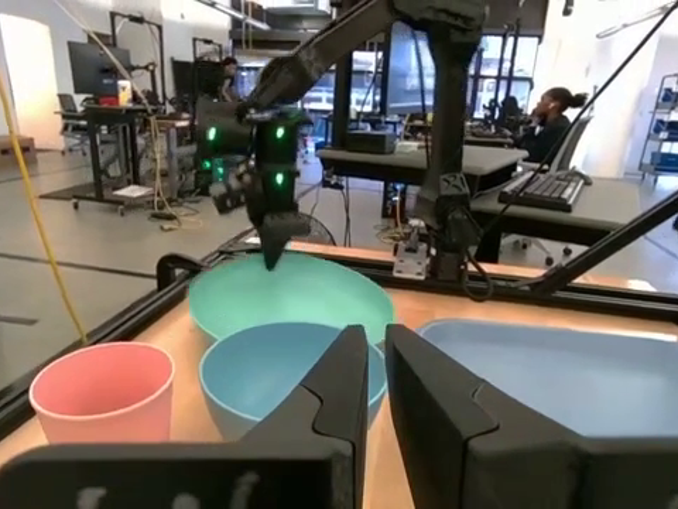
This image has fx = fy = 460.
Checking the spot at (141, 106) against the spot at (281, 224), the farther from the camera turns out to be the spot at (141, 106).
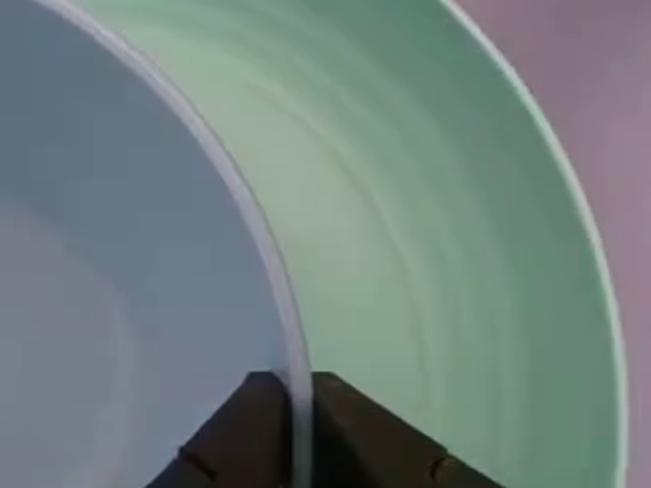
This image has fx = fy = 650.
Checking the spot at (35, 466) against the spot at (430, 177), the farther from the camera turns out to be the spot at (430, 177).
